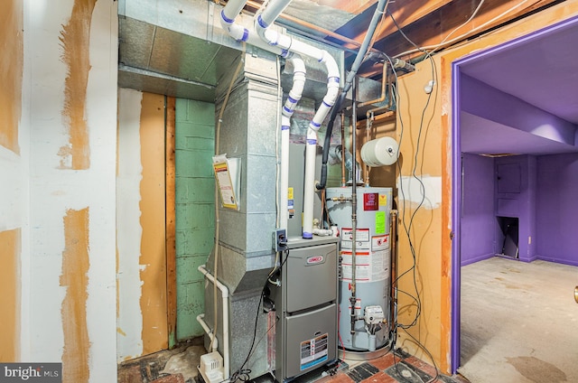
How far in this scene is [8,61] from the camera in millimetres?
1113

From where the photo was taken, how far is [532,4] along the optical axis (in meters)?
1.62

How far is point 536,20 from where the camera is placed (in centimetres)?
160

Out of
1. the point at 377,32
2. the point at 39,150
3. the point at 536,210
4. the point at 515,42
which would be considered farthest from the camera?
the point at 536,210

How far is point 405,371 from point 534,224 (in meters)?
5.44

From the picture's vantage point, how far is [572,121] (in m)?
4.15

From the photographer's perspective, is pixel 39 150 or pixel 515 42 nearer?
pixel 39 150

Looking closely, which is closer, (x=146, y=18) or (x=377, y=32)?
(x=146, y=18)

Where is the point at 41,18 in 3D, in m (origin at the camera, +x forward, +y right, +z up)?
(1.31, -1.20, 0.83)

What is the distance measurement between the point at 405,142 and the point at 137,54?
214 centimetres

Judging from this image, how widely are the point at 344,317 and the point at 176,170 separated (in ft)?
6.27

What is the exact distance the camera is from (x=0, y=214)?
1037 mm

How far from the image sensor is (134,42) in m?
1.60

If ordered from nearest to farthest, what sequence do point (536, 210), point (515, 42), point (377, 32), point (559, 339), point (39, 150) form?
point (39, 150) < point (515, 42) < point (377, 32) < point (559, 339) < point (536, 210)

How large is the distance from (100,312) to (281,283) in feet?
3.39

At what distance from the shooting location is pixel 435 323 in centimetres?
210

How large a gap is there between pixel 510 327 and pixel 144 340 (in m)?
3.43

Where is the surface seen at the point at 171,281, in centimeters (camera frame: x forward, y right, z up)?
(235, -102, -78)

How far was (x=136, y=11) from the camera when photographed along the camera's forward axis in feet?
4.57

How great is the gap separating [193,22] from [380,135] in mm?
1974

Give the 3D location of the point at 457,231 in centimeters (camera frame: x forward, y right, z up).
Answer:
(206, 127, -30)

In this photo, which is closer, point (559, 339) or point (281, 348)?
point (281, 348)

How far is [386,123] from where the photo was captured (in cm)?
269
